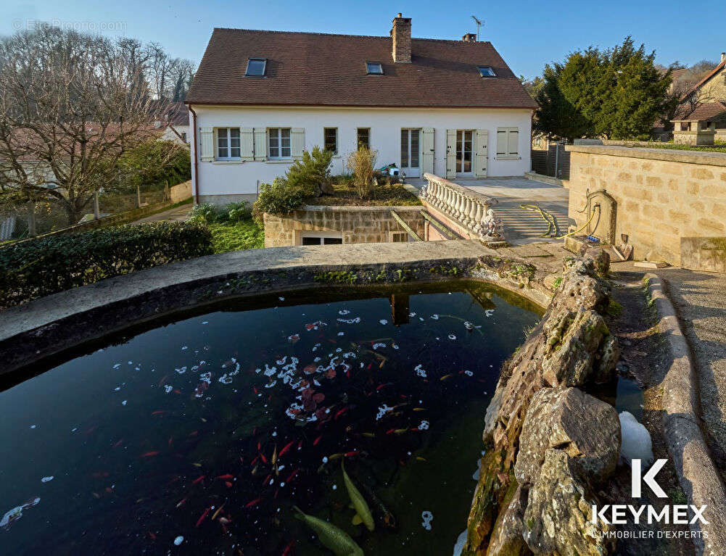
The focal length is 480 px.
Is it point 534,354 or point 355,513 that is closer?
point 355,513

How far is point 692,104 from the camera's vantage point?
2636cm

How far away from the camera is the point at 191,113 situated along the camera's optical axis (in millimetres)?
16406

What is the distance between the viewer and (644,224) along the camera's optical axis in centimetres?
697

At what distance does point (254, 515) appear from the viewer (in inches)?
119

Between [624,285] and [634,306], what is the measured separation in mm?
844

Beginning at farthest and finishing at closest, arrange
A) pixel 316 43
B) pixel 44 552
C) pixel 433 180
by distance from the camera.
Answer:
1. pixel 316 43
2. pixel 433 180
3. pixel 44 552

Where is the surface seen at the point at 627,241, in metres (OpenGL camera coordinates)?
(4.01, 0.55, -7.36)

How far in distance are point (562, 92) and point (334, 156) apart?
34.6 ft

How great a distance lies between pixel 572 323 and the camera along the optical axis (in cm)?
379

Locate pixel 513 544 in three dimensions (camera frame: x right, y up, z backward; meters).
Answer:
(0.74, -1.32, -2.40)

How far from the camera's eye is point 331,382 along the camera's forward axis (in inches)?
178

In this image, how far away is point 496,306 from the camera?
629 centimetres

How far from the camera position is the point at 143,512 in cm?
309

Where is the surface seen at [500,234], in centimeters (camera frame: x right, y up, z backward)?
(243, 77, -860)

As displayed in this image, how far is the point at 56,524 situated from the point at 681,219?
7264 millimetres

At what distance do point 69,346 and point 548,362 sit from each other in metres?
5.09

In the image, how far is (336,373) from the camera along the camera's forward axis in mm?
4672

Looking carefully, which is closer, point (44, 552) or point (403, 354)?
point (44, 552)

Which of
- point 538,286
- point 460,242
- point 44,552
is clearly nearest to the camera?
point 44,552

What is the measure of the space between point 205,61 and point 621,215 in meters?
15.6

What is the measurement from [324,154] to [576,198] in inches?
282

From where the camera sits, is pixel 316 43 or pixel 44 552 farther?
pixel 316 43
